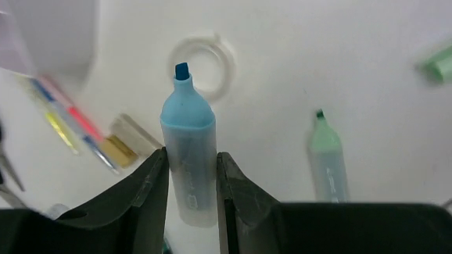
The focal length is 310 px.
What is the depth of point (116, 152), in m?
0.286
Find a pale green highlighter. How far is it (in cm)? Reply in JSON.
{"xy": [325, 148], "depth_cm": 23.8}
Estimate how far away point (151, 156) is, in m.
0.135
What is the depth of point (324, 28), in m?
0.219
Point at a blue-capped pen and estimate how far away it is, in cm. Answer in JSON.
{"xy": [56, 105], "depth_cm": 31.1}
